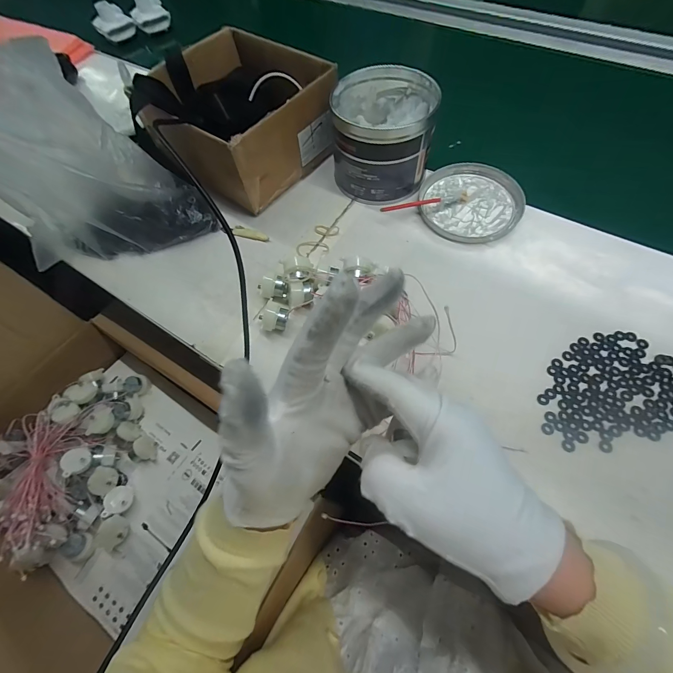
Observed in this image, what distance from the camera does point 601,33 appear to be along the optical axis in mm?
588

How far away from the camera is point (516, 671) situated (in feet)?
0.96

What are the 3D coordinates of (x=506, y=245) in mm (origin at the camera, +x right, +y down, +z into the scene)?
(208, -112, 399)

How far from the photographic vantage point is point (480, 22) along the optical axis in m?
0.64

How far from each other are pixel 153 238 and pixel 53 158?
11.5 centimetres

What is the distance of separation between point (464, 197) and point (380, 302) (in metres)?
0.35

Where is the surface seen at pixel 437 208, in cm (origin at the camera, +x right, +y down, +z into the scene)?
(13.4, -17.0, 43.2)

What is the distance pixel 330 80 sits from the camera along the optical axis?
40.5 cm

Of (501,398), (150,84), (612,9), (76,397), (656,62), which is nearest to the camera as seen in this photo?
(501,398)

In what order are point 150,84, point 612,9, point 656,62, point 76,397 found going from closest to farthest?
point 150,84, point 76,397, point 656,62, point 612,9

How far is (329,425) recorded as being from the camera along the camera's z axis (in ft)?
0.66

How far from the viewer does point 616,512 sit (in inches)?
10.59

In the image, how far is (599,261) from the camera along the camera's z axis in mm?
375

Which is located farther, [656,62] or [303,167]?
[656,62]

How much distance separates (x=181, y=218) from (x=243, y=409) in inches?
14.50

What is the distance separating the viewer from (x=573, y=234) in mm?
393

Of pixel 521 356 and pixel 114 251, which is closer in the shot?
pixel 521 356

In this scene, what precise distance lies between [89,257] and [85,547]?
1.214 feet

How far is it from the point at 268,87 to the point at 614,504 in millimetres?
635

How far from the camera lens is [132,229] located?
15.69 inches

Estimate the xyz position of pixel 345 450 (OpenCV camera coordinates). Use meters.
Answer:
(0.006, 0.077, 0.222)

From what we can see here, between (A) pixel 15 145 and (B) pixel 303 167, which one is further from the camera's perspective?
(B) pixel 303 167

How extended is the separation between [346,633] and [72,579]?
13.87 inches
